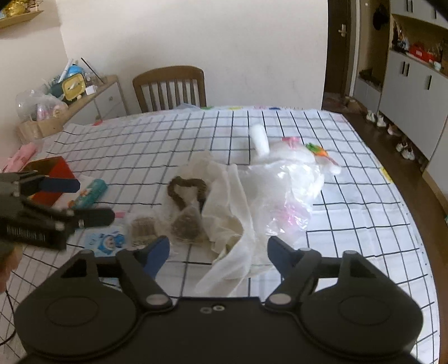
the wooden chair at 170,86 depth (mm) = 1085
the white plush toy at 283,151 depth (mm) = 246
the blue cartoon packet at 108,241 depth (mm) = 260
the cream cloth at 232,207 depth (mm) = 252
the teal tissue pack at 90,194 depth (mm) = 324
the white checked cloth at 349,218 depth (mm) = 261
